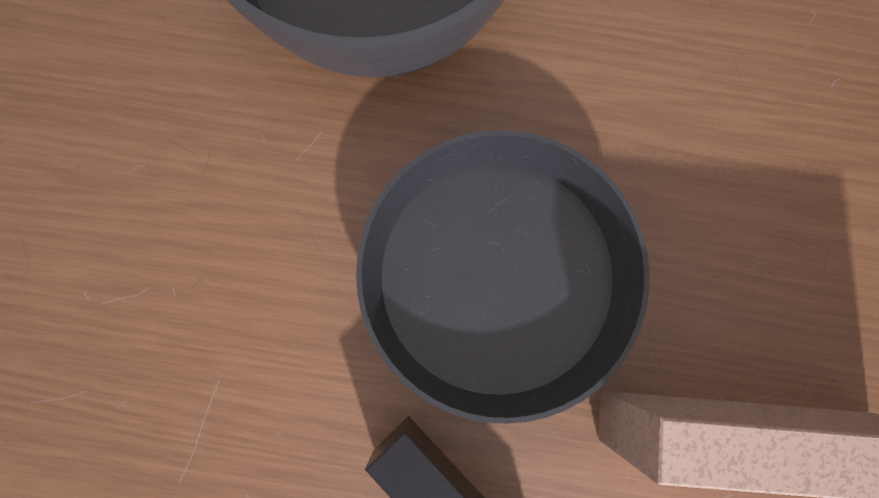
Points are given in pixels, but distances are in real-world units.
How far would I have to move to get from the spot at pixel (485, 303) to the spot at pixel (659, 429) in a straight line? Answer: 9 centimeters
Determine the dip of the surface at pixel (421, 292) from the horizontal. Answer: 0 deg
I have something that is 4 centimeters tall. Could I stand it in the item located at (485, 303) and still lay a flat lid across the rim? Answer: No
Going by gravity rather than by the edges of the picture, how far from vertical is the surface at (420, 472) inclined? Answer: 90 deg
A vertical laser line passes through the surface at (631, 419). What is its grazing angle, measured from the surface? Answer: 0 deg
